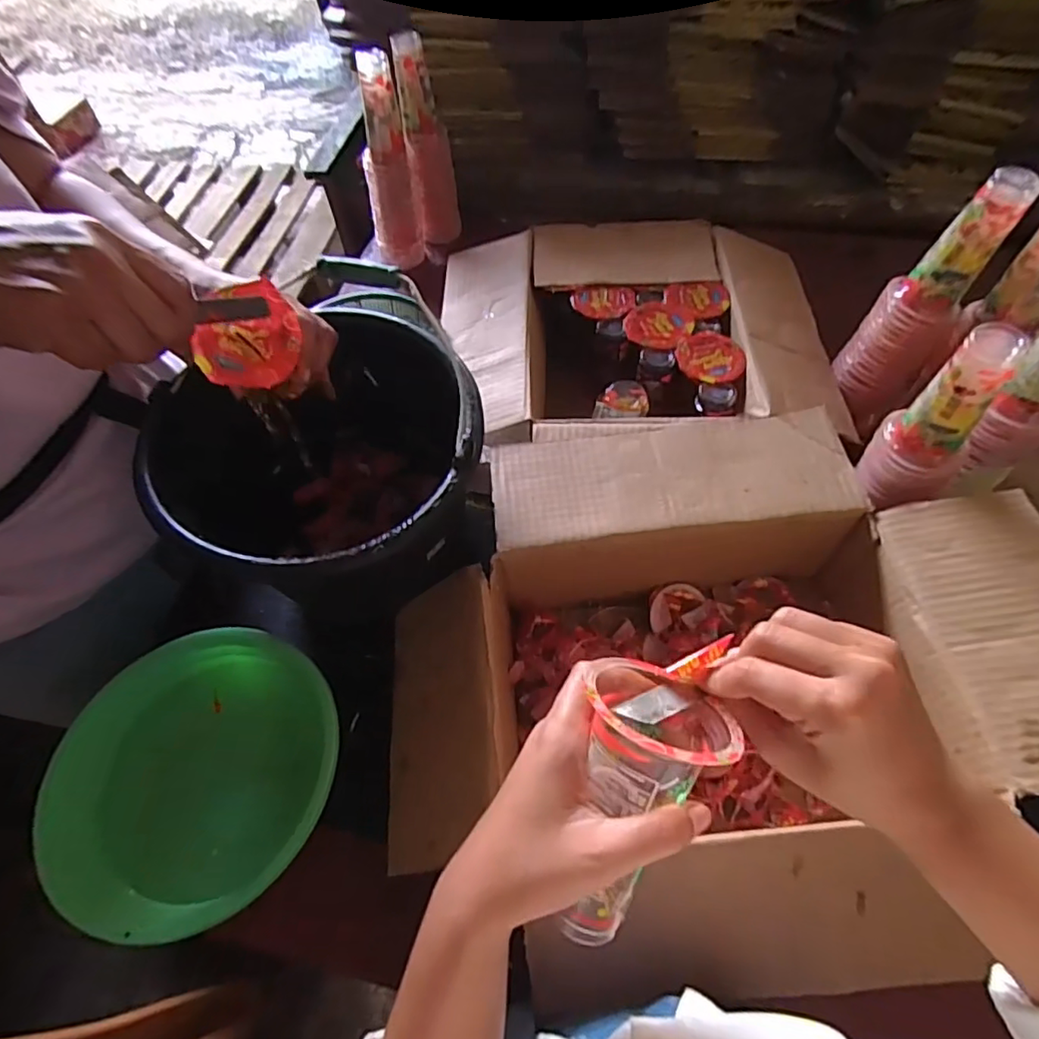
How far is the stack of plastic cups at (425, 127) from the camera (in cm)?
87.2
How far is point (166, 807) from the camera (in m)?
0.458
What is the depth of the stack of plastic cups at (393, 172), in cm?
85.0
